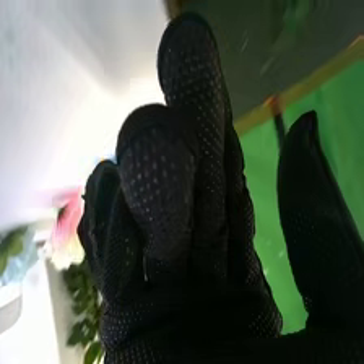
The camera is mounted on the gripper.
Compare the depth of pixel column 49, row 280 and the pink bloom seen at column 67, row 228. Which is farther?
pixel column 49, row 280
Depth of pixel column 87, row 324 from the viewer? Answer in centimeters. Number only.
278
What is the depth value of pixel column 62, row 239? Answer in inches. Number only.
9
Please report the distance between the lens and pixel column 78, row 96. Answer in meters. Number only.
0.13
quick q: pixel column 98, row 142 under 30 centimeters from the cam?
yes
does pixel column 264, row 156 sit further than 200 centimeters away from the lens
no
